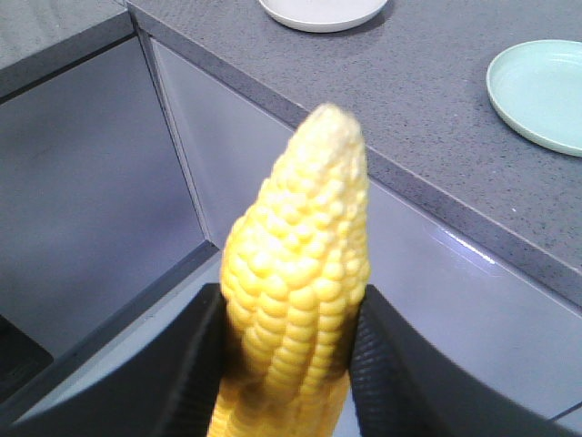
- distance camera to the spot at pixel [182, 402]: 7 centimetres
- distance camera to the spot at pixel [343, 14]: 69 centimetres
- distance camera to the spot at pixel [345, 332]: 11 centimetres
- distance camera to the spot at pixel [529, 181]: 48 centimetres
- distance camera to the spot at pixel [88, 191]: 92 centimetres
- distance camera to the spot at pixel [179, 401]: 7 centimetres
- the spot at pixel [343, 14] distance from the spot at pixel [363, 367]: 67 centimetres
